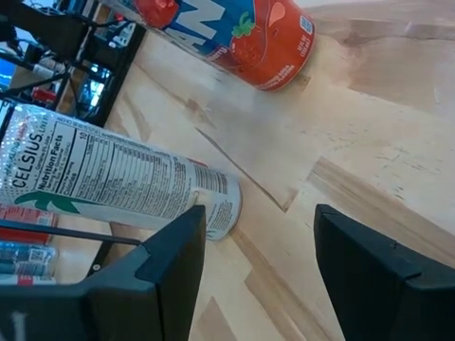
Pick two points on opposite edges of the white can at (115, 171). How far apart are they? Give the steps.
Actual size ≈ 5.4 cm
Endpoints: (103, 221), (124, 137)
Apparent size = √((124 - 103)² + (221 - 137)²) = 87 px
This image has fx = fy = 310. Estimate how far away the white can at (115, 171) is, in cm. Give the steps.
Depth = focal length × actual size / apparent size = 310 × 5.4 / 87 = 19.2 cm
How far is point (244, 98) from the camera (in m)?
0.282
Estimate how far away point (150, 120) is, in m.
0.462
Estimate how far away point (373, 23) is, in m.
0.193
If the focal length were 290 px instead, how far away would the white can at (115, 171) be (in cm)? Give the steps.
Depth = focal length × actual size / apparent size = 290 × 5.4 / 87 = 18.0 cm
